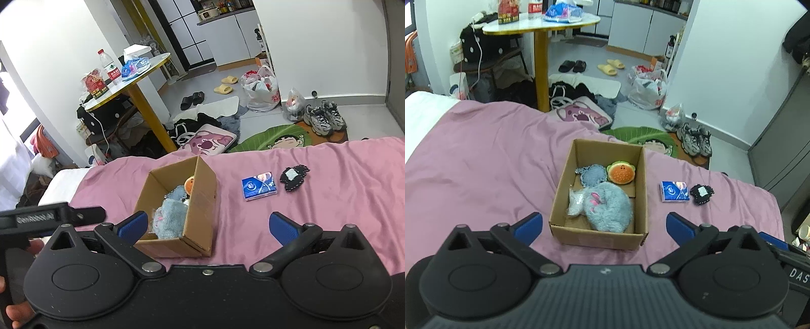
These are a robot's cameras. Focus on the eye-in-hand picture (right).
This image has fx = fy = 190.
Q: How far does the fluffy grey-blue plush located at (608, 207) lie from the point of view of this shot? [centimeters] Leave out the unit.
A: 30.5
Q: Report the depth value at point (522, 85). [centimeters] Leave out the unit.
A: 112.8
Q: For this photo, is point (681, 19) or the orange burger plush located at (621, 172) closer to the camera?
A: orange burger plush located at (621, 172)
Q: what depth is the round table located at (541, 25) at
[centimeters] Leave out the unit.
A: 49.7
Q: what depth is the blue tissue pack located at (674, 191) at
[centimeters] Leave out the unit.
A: 42.9
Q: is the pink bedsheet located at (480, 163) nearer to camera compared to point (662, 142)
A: Yep.
